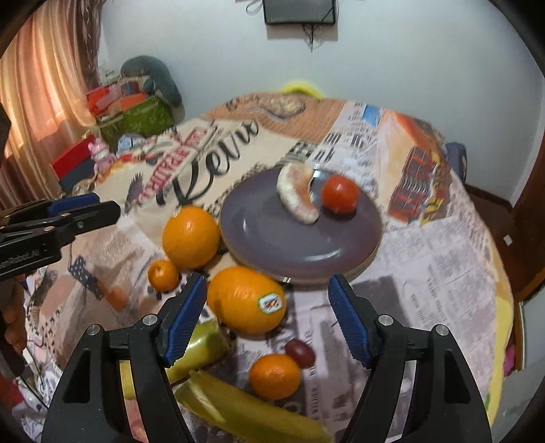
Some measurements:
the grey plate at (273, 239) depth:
9 inches
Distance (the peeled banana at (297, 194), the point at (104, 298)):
10 inches
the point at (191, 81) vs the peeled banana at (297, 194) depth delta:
37 inches
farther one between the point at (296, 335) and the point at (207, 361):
the point at (296, 335)
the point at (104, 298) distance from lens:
7 inches
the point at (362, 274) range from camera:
8 inches
